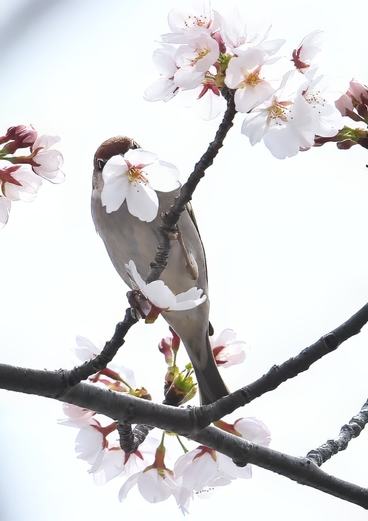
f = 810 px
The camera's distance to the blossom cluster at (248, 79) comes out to 35 cm.
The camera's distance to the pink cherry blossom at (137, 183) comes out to 37 cm.
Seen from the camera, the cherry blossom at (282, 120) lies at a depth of 37 cm.
